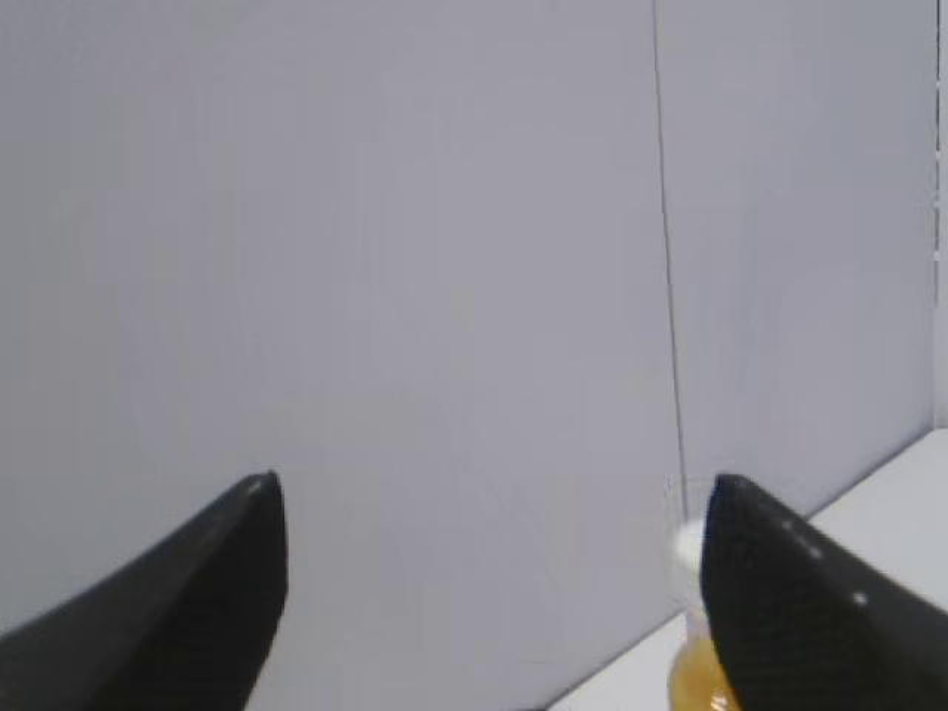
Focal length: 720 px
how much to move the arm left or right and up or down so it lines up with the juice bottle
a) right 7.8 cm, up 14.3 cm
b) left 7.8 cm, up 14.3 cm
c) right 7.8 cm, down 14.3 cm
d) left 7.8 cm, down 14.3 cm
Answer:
c)
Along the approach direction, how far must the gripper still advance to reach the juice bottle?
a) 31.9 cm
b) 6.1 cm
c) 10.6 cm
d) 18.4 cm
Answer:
c)
